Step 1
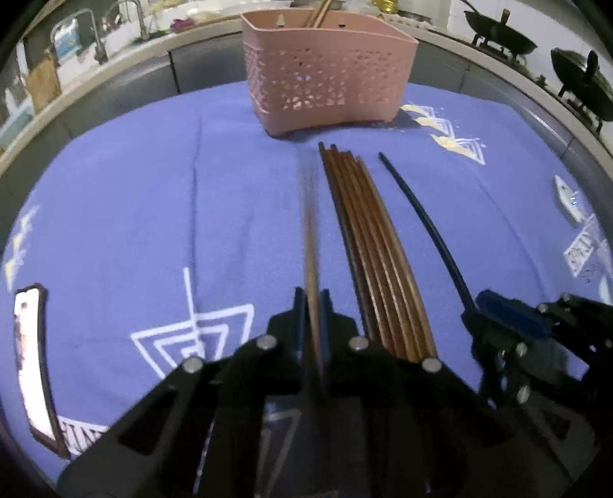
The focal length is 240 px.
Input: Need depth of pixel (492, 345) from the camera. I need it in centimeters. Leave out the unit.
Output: 9
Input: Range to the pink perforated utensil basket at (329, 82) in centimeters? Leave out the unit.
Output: 17
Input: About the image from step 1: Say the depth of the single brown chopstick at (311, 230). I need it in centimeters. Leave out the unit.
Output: 15
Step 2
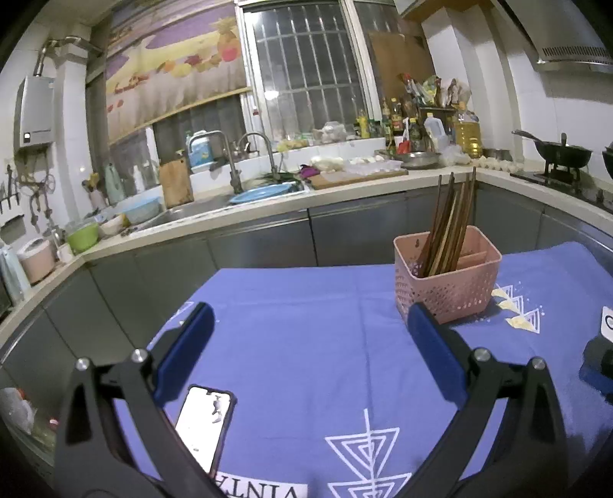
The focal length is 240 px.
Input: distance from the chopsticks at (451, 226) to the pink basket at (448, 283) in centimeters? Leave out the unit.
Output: 9
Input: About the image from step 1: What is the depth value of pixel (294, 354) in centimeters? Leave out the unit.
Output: 8
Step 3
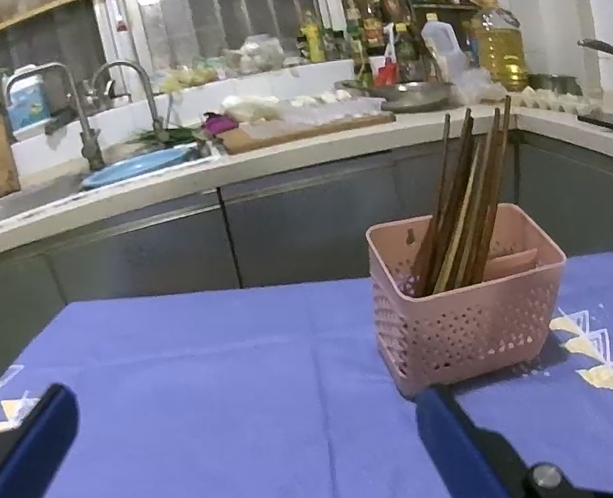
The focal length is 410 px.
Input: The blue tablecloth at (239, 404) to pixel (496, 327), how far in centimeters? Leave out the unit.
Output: 23
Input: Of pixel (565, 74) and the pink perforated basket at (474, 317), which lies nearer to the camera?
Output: pink perforated basket at (474, 317)
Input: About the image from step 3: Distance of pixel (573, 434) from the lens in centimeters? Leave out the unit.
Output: 26
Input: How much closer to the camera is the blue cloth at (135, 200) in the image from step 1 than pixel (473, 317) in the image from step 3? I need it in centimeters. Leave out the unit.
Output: 14
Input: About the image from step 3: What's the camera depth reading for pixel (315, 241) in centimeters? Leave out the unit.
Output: 88
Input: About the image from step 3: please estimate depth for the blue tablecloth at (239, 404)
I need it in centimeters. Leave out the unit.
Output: 35
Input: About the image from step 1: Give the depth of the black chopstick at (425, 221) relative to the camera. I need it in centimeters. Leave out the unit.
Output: 16
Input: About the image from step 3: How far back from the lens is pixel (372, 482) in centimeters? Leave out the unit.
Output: 26
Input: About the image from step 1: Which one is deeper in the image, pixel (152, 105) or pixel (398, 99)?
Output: pixel (152, 105)
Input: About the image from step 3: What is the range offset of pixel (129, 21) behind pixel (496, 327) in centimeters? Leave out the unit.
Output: 83
